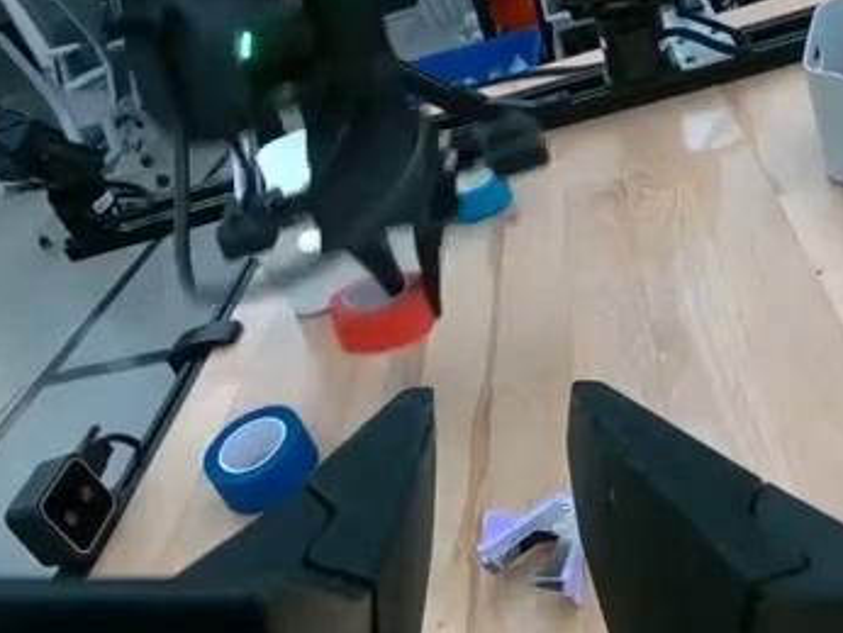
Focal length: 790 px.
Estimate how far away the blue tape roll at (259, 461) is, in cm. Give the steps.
True span ~ 5.7 cm
Opposite edges: (215, 487), (306, 430)
Span in pixels = sqrt((306 - 215)**2 + (487 - 430)**2) = 107 px
Depth = focal length * true span / span in pixels = 790 * 5.7 / 107 = 42.1 cm
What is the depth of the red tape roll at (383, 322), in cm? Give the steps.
True span ~ 5.9 cm
Opposite edges: (335, 325), (427, 302)
Span in pixels = sqrt((427 - 335)**2 + (325 - 302)**2) = 95 px
Depth = focal length * true span / span in pixels = 790 * 5.9 / 95 = 49.1 cm
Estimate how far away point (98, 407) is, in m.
2.316
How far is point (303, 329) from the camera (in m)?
0.584
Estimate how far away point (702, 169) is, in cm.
57.9
